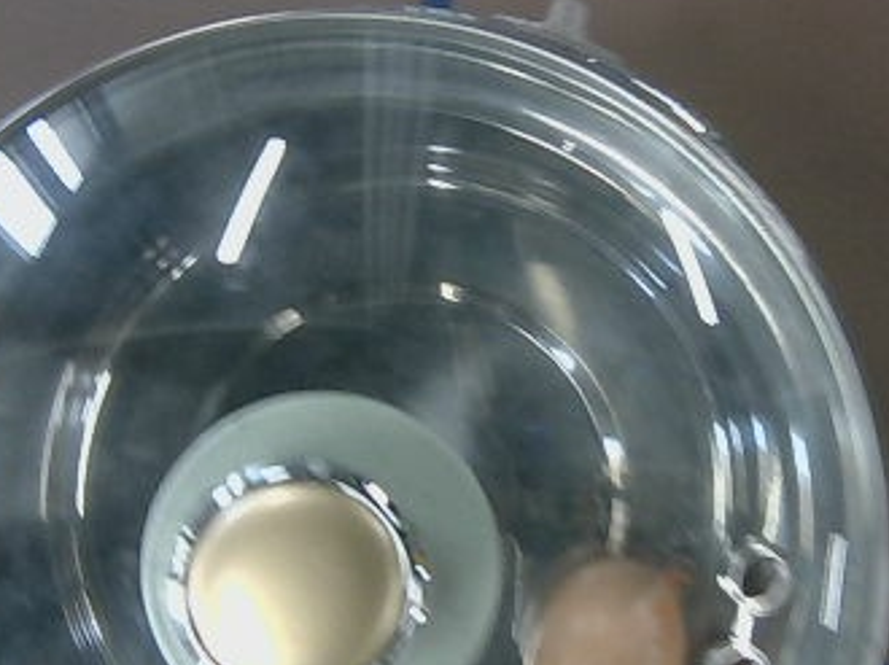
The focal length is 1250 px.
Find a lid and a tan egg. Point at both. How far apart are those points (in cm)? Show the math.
Lid: at (340, 450), depth ≈ 23.1 cm
Tan egg: at (610, 647), depth ≈ 29.7 cm
Difference in the image plane ≈ 7.4 cm
Depth difference = 29.7 - 23.1 = 6.6 cm
Distance = √(difference in the image plane² + depth difference²) = √(7.4² + 6.6²) = 9.9 cm
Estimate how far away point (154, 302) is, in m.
0.333
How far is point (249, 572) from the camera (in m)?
0.215
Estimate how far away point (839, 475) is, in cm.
28.4
